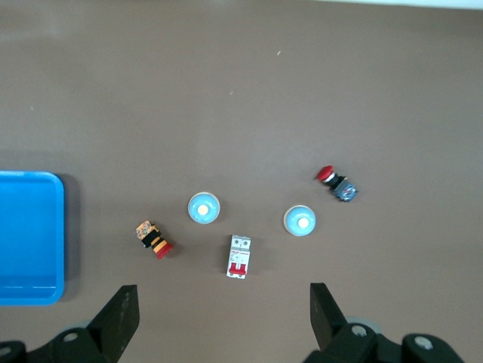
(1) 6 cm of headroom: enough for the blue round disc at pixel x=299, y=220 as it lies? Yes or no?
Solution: Yes.
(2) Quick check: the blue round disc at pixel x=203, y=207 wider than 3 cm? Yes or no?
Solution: Yes.
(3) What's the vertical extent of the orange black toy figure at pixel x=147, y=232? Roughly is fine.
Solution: Its top is 3 cm up.
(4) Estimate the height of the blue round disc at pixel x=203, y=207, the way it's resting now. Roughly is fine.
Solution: I'd say 4 cm.
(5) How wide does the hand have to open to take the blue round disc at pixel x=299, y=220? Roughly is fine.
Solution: Close to 6 cm.
